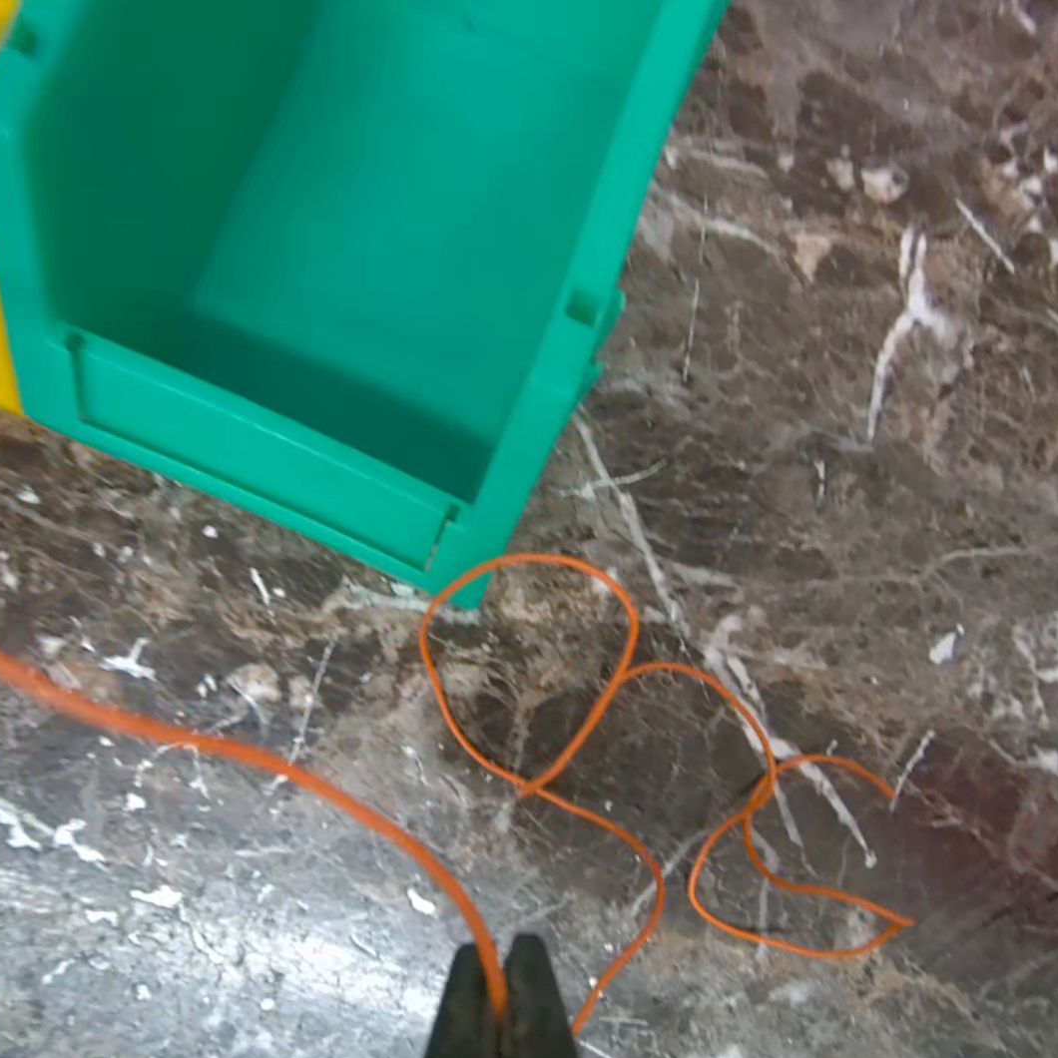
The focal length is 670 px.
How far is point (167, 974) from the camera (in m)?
0.188
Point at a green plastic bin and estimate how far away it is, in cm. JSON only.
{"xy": [313, 206], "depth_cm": 20.2}
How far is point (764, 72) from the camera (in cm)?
22.6
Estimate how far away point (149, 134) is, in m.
0.154
